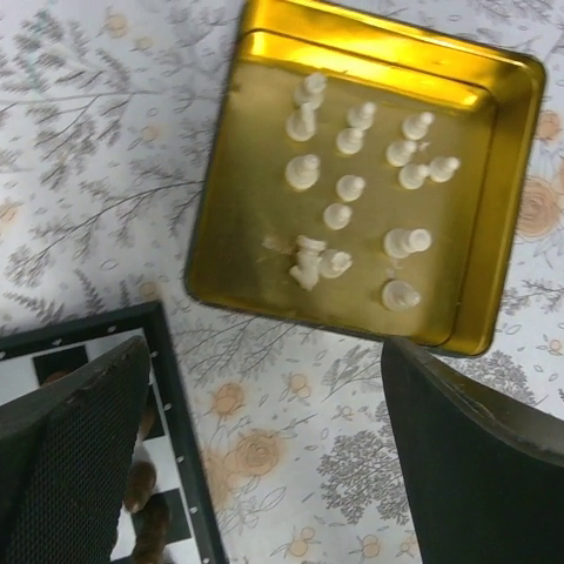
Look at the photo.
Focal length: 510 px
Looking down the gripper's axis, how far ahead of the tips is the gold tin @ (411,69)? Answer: Looks like 21.4 centimetres.
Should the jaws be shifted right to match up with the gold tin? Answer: yes
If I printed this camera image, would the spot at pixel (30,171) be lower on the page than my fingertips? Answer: No.
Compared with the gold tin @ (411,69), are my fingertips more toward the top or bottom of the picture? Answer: The fingertips are nearer the bottom of the picture than the gold tin @ (411,69).
